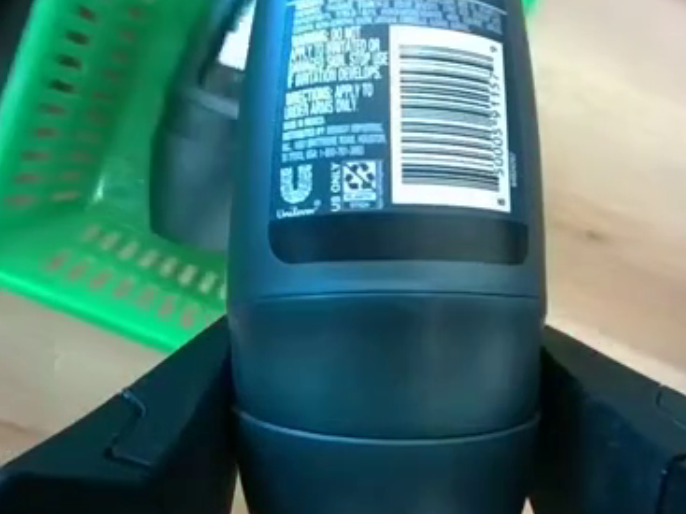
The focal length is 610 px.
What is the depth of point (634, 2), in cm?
21.2
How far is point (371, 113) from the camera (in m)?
0.076
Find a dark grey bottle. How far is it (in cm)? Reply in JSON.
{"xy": [389, 240], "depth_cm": 7.4}
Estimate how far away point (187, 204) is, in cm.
21.2
